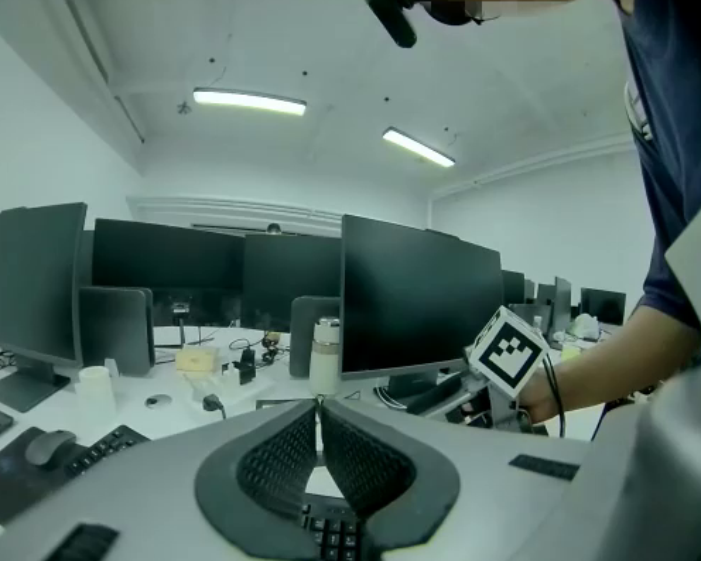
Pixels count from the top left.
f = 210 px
Prompt: The spot at (x=177, y=167) and the spot at (x=481, y=147): which of them is farther from the lens?
1) the spot at (x=177, y=167)
2) the spot at (x=481, y=147)
Response: 2

Prompt: What's the distance from my viewpoint to the spot at (x=304, y=153)?
1) 884 cm
2) 445 cm
3) 627 cm
4) 316 cm
Response: 4

Prompt: The spot at (x=426, y=139) or the spot at (x=163, y=214): which one is farther away from the camera?
1) the spot at (x=163, y=214)
2) the spot at (x=426, y=139)
Response: 2

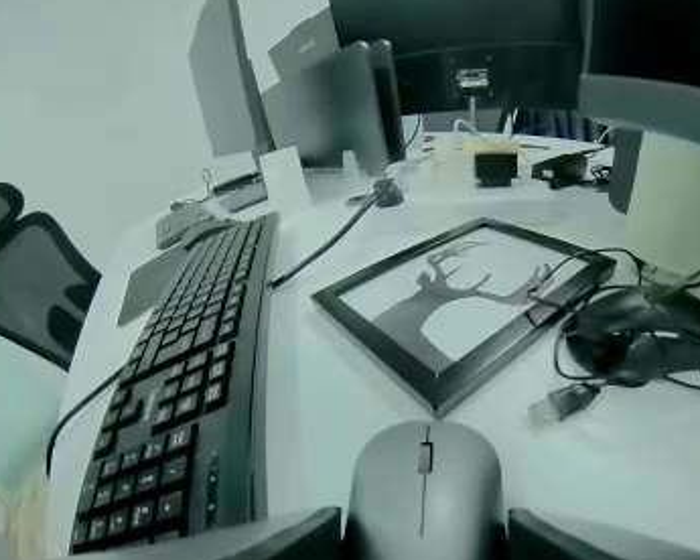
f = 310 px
Prompt: The spot at (x=636, y=264) and the spot at (x=498, y=382): which of them is farther from the lens?
1) the spot at (x=498, y=382)
2) the spot at (x=636, y=264)
Response: 2

Prompt: What's the distance from my viewpoint to the spot at (x=479, y=522)? I need it in centimetres.
Response: 7 cm

Prompt: The spot at (x=244, y=319) or the spot at (x=262, y=425): which one is farther away from the camera?
1) the spot at (x=262, y=425)
2) the spot at (x=244, y=319)
Response: 2

